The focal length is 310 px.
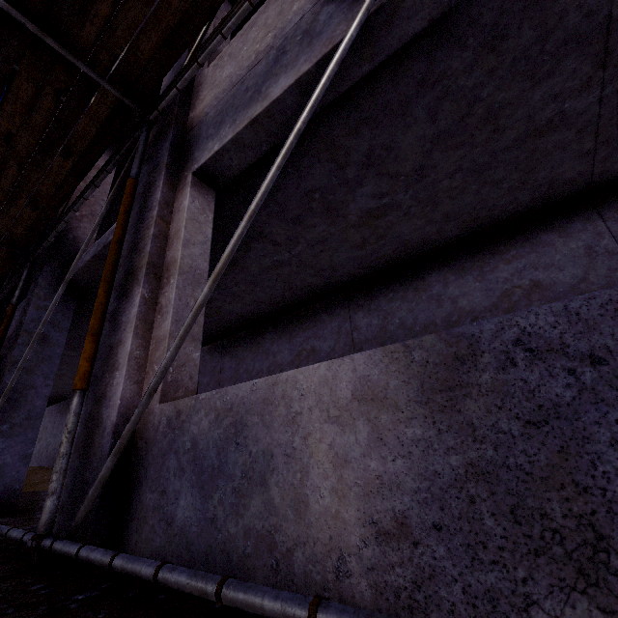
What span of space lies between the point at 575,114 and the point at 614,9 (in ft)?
3.04

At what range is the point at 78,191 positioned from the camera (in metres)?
6.34

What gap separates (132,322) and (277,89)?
218 centimetres

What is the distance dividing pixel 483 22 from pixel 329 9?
125cm

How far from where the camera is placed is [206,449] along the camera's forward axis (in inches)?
65.7

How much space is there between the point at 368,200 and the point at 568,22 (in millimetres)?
2276

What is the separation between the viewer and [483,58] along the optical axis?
107 inches

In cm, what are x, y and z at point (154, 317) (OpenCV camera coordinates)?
(-127, 7, 254)

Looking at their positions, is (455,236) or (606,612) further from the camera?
(455,236)

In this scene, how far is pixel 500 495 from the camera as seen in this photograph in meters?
0.87

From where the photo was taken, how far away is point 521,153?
3.63 m

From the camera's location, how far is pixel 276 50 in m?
2.72

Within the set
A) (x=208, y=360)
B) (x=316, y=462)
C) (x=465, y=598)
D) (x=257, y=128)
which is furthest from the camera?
(x=208, y=360)

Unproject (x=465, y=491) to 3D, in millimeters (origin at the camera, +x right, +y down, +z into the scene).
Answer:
(468, 546, 921)

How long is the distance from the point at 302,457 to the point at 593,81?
13.9 feet

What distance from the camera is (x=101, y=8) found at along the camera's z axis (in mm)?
2652

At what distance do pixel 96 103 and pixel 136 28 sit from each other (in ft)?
3.16

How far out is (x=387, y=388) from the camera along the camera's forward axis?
3.82ft

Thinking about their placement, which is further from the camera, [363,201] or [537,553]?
[363,201]

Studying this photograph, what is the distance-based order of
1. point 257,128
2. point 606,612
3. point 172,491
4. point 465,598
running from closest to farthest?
point 606,612
point 465,598
point 172,491
point 257,128

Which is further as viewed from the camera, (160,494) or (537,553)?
(160,494)

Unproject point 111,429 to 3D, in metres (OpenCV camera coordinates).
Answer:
(-1.32, 0.81, 2.07)

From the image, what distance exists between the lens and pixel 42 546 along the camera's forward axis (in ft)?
5.68
